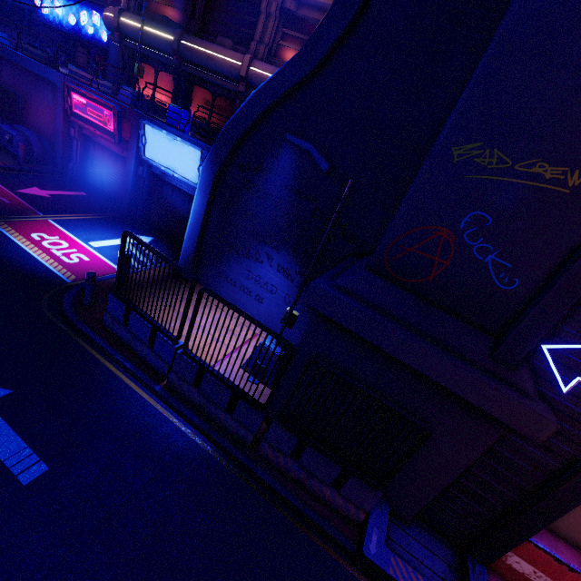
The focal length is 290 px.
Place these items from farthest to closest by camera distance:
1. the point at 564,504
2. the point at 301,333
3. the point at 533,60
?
the point at 301,333 → the point at 564,504 → the point at 533,60

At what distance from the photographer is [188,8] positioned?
1684 cm

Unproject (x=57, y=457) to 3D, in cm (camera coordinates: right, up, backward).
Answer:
(-413, -297, -516)

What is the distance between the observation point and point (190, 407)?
6777 mm

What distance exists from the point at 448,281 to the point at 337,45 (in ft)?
22.2

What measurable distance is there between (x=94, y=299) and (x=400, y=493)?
9415 millimetres

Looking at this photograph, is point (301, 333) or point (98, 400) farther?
point (301, 333)

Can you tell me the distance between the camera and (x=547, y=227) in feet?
14.4

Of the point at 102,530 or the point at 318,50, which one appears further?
the point at 318,50

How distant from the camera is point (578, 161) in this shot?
4.07 metres

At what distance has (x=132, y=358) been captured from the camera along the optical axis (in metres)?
7.33

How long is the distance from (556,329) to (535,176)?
242cm

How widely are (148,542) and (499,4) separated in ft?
39.8

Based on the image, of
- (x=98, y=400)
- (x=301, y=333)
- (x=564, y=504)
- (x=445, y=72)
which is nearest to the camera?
(x=564, y=504)

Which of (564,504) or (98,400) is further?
(98,400)

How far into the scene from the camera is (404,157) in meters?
7.54

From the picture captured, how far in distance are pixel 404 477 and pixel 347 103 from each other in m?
9.08

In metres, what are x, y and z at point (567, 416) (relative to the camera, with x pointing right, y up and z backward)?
(4.64, -2.10, -4.86)

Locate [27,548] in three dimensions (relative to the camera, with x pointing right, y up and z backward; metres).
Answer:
(-3.74, -3.67, -4.13)

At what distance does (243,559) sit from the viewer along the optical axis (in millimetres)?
4934

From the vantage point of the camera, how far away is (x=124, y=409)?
20.8 feet

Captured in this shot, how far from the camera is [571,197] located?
13.8 ft

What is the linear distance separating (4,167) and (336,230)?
1647 cm
